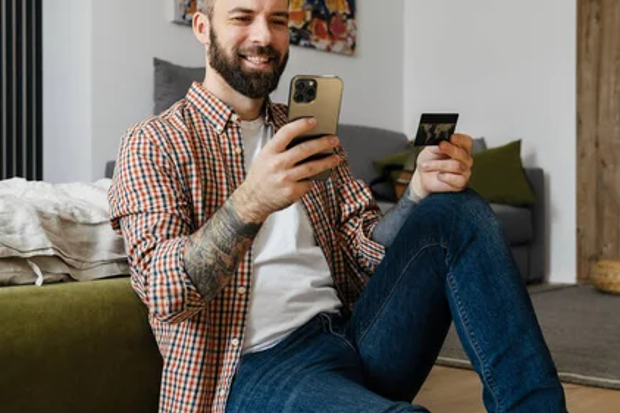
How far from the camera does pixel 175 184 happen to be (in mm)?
1336

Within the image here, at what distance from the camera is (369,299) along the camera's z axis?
1.40 metres

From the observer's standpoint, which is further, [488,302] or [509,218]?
[509,218]

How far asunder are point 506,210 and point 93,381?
2.94m

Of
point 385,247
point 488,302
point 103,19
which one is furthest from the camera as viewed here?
point 103,19

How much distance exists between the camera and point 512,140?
15.4ft

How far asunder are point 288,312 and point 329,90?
1.25 feet

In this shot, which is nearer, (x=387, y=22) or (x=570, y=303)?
(x=570, y=303)

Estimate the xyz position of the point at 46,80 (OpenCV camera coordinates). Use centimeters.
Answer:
(-113, -54, 370)

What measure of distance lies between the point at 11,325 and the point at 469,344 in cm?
72

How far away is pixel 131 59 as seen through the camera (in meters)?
3.69

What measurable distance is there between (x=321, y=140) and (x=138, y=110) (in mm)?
2712

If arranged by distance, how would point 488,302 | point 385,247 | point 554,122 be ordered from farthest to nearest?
point 554,122, point 385,247, point 488,302

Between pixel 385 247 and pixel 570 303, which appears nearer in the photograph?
pixel 385 247

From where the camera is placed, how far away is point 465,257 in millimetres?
1285

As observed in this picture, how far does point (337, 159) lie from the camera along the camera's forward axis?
3.86ft

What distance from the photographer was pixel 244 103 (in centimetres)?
148

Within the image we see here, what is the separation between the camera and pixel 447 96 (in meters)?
4.99

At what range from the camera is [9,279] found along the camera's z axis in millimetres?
1486

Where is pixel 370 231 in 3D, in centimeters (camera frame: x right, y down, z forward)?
(11, 5, 159)

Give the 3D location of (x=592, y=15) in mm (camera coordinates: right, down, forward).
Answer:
(1452, -981, 4389)

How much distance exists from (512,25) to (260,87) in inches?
140

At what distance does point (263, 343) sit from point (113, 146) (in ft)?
8.00
